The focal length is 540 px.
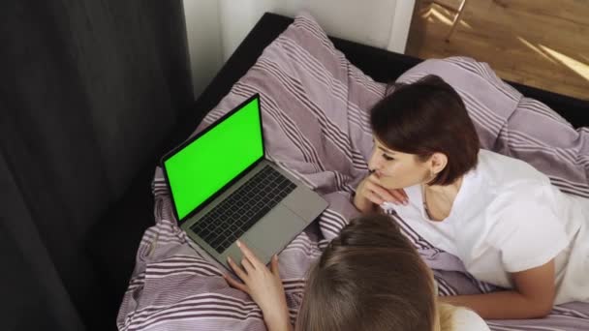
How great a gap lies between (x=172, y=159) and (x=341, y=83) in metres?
0.65

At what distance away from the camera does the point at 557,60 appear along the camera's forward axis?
2471 mm

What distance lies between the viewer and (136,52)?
3.84 feet

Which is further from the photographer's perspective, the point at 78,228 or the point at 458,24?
the point at 458,24

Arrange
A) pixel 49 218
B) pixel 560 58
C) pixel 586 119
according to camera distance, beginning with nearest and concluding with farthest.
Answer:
pixel 49 218
pixel 586 119
pixel 560 58

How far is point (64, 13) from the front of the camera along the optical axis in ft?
2.98

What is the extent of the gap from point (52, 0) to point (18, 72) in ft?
0.44

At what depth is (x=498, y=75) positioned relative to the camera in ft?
7.91

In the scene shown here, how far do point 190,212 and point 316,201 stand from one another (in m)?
0.30

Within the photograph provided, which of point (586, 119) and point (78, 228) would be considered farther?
point (586, 119)

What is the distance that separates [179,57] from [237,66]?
0.75ft

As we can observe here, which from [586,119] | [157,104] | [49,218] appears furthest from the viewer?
[586,119]

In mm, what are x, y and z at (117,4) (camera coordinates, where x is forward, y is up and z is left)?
(1065, 317, 347)

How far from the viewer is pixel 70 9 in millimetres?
922

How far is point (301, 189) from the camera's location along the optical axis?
129 cm

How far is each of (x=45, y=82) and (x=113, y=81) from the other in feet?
0.72

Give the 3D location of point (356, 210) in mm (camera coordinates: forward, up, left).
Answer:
(1319, -110, -150)

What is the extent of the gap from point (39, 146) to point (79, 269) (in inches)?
13.1

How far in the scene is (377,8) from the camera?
170 centimetres

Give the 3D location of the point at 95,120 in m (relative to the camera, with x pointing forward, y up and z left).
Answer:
(1.06, 0.09, 0.39)

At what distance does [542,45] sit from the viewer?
2.53 meters

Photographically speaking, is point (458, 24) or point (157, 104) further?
point (458, 24)

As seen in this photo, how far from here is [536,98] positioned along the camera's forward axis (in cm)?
160
